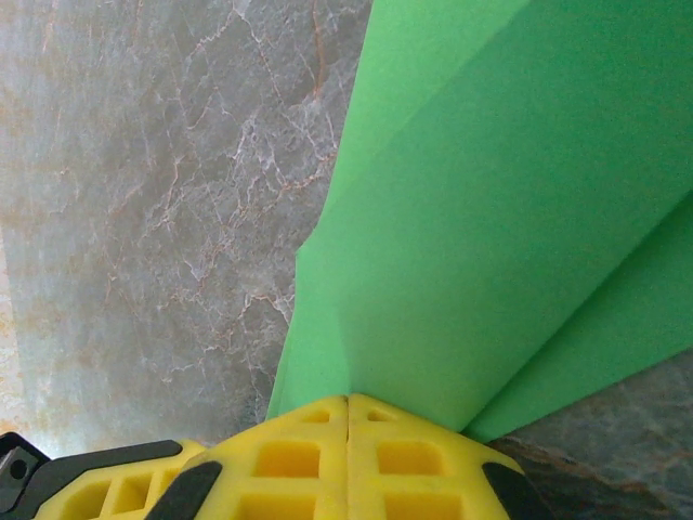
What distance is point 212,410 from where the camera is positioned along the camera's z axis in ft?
0.488

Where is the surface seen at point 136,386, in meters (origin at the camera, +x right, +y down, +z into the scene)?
(-0.106, 0.064, 0.208)

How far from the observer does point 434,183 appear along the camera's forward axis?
0.072 m

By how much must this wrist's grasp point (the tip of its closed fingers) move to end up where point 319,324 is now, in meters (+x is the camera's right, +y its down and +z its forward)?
(-0.008, -0.019, 0.005)

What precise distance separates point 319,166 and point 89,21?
0.181 metres

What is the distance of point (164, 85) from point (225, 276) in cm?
7.4

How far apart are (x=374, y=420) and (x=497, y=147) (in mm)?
53

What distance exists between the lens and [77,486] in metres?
0.110

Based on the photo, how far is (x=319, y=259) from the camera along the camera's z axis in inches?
3.77

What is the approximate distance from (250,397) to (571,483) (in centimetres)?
9.2

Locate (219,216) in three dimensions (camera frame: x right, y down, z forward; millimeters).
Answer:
(-41, -12, 131)

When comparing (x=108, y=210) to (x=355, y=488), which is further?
(x=108, y=210)

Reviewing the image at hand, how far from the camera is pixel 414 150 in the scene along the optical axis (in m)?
0.074

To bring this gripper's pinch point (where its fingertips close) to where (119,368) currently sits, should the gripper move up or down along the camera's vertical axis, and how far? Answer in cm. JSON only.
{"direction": "down", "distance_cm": 2.5}

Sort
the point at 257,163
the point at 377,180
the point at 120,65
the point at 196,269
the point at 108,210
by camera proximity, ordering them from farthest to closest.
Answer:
the point at 108,210
the point at 120,65
the point at 196,269
the point at 257,163
the point at 377,180

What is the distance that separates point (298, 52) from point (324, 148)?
0.024m

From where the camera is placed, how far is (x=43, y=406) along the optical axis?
0.441 m

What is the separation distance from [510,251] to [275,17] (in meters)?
0.080

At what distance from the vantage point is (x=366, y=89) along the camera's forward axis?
82 mm

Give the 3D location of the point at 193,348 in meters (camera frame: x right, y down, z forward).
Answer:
(-0.058, 0.034, 0.155)

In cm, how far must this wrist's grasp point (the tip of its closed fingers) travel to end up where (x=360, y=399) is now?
1.0

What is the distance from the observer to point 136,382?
0.207 meters

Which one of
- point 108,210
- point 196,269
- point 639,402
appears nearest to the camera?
point 639,402

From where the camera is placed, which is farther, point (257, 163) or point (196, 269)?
point (196, 269)

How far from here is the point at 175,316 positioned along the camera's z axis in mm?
163

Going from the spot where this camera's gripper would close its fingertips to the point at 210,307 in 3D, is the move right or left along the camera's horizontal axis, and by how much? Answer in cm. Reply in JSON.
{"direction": "left", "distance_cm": 4.7}

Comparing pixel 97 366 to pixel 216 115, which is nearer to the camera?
pixel 216 115
